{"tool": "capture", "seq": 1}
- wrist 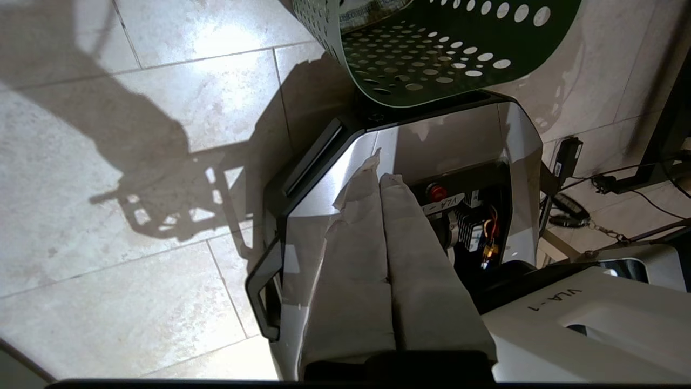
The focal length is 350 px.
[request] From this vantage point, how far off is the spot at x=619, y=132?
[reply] ~94.7 cm
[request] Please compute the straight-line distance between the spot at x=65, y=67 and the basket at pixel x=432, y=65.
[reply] ~52.0 cm
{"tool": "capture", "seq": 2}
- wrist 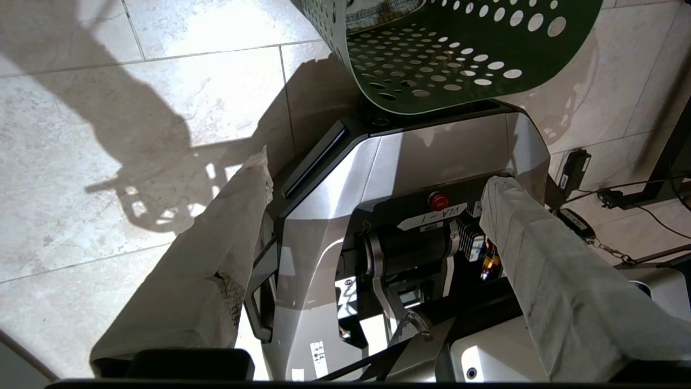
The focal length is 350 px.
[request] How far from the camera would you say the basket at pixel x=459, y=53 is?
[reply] ~47.2 cm
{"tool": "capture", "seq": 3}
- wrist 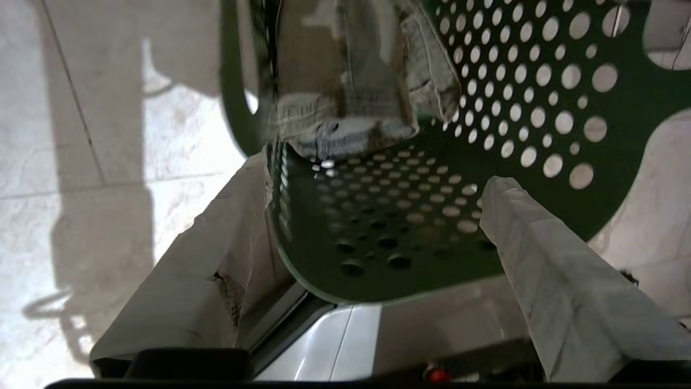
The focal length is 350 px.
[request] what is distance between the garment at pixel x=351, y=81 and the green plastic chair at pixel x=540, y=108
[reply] ~18.4 cm
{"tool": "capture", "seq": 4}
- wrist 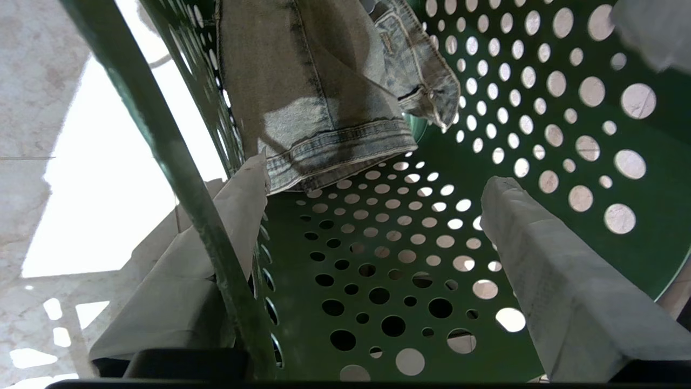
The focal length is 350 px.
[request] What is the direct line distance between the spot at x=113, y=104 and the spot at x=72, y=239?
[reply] ~15.6 cm
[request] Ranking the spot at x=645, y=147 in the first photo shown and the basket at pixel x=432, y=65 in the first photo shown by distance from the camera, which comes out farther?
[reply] the spot at x=645, y=147 in the first photo shown
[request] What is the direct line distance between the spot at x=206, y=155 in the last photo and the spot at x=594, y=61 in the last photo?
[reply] ~33.2 cm
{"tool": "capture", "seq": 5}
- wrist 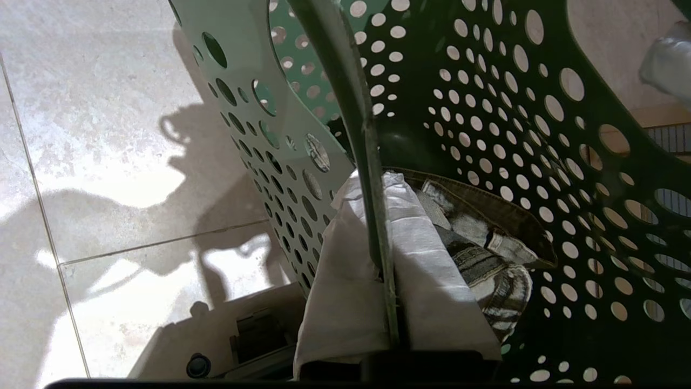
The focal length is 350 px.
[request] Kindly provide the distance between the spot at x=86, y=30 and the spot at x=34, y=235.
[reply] ~26.8 cm
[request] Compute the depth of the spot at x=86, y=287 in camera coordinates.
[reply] ~46.8 cm
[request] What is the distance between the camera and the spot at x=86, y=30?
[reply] ~44.6 cm
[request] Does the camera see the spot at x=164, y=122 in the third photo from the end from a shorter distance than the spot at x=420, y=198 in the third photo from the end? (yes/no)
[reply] no
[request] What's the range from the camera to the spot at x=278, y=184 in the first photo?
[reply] ~62.0 cm
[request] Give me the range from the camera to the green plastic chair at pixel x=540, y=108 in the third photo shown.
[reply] ~33.6 cm
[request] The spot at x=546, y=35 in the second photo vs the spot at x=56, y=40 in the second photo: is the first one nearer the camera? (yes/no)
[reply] yes
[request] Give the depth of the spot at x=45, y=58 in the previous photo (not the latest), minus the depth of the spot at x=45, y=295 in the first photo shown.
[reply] -37.0 cm
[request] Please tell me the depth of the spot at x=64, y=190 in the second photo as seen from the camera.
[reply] ~59.1 cm
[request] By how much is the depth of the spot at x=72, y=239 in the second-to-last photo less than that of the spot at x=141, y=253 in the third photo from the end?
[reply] 15.3 cm
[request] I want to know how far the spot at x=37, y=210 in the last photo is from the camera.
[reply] ~44.6 cm
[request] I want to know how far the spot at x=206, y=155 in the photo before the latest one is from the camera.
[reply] ~36.9 cm
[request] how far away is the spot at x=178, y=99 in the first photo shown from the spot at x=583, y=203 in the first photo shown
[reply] ~108.0 cm
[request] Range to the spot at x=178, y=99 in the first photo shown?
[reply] ~57.9 cm
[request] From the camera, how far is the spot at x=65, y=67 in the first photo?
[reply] ~51.0 cm
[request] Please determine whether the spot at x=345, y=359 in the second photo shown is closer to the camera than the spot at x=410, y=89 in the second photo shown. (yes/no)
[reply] no
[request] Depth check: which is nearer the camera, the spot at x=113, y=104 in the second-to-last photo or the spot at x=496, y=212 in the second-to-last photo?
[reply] the spot at x=496, y=212 in the second-to-last photo
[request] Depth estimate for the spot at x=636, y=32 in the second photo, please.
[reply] ~74.5 cm
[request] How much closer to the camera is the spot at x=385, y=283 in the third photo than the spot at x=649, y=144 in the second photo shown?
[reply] 68.1 cm
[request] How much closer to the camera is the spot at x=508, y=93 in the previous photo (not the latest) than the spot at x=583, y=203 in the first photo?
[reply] 80.0 cm
